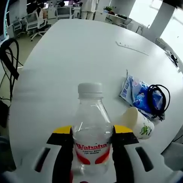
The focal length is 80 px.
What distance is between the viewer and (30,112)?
6.28 inches

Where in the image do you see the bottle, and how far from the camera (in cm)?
(91, 133), 7.8 cm

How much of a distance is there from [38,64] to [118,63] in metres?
0.31

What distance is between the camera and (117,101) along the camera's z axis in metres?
0.22

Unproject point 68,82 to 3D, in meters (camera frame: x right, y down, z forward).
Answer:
(-0.064, -0.025, 0.219)

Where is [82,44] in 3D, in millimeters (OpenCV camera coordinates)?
(-40, -213, 322)

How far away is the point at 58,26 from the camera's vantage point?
0.43 m

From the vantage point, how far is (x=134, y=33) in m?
0.71

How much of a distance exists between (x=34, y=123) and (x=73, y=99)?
12.4cm

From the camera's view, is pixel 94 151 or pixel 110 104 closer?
pixel 94 151

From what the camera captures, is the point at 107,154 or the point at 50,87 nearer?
the point at 107,154

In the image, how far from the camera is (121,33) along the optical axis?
1.783 ft

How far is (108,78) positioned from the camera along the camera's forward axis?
250 millimetres

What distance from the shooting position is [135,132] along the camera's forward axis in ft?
0.42

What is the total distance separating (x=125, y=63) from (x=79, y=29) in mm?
384

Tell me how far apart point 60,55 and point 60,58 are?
19 mm

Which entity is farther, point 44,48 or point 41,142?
point 44,48

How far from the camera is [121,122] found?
7.42 inches
